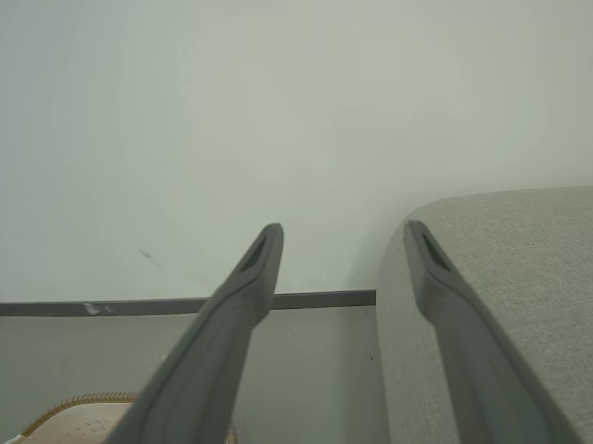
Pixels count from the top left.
Looking at this photo, is the point at (401, 345) farther from the camera than the seat @ (580, 277)?
yes
Does the point at (220, 65) lie farther from the camera than the point at (533, 303)?
yes
How far is the point at (175, 282) from me, looking through this camera? Tell me briefly.
Approximately 0.685 m.
Is the point at (559, 280) at a shallower depth than the point at (114, 105)?
yes
How far off is the point at (175, 282) from the seat @ (580, 277)? Answer in a sentence.
The distance is about 0.680 m.
